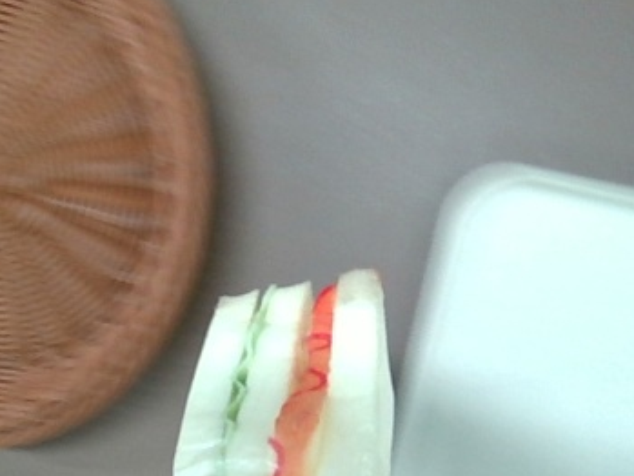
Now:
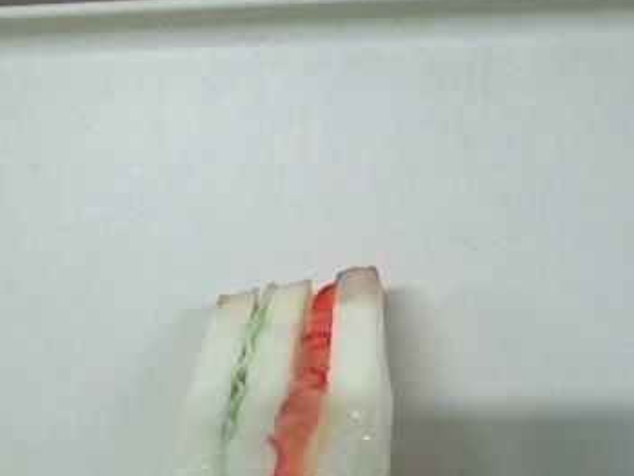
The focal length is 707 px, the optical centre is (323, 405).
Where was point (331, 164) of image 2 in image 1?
out of view
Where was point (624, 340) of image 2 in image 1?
out of view
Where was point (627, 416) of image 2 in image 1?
out of view
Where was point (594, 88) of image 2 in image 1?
out of view
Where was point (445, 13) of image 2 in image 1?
out of view
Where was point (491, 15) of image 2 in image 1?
out of view
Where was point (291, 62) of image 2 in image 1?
out of view
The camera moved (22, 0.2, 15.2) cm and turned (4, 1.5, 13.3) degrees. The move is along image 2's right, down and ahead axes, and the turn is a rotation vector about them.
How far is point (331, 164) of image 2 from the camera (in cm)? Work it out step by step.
Same point in image 1: out of view, so can't triangulate
Estimated depth ≈ 21.1 cm
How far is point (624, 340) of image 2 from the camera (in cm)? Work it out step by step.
Same point in image 1: out of view, so can't triangulate
Estimated depth ≈ 21.0 cm
